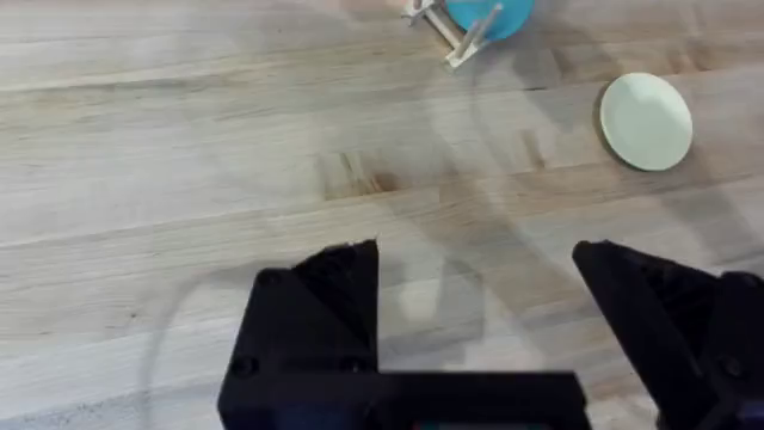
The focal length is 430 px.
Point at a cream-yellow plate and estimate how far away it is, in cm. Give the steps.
Position in the image: (646, 117)
Endpoints: (646, 74), (646, 170)
Size in pixels = 170 - 74 = 96 px
True size ≈ 11.3 cm
Distance = focal length × true size / size in pixels = 430 × 11.3 / 96 = 50.6 cm
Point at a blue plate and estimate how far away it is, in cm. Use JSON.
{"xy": [516, 18], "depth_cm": 40.7}
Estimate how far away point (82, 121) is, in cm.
39.0
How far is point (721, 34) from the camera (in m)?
0.534
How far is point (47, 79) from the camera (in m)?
0.391
